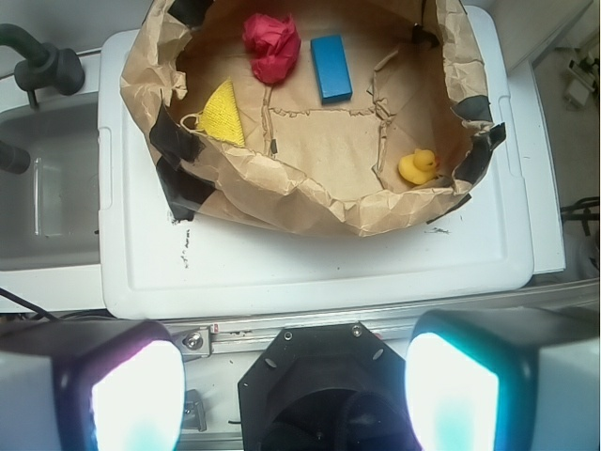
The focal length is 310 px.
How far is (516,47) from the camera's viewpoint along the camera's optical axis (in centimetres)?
27.6

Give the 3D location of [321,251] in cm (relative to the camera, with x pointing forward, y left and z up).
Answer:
(29.3, -3.4, -2.0)

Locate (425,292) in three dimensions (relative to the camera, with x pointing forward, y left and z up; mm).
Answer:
(288, -132, -59)

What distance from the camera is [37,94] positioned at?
319 millimetres

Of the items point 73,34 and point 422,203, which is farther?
point 73,34

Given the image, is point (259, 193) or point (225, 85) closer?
point (259, 193)

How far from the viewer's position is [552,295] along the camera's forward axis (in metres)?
0.284

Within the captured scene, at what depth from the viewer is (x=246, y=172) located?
0.176 metres

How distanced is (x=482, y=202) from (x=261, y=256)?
0.220m

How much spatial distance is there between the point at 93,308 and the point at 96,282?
1.04 inches

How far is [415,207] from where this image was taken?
0.183m

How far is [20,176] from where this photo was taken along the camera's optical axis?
33.9cm

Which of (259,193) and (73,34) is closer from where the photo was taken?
(259,193)

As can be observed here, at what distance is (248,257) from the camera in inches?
11.59

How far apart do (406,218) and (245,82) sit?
0.698 feet

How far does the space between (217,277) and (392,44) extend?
0.287 meters

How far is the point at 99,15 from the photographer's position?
0.296m

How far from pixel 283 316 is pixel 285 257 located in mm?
54

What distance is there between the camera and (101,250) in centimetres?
29.9

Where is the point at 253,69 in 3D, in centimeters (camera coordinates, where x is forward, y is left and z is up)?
(29.2, 3.1, 15.4)

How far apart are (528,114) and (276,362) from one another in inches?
13.68
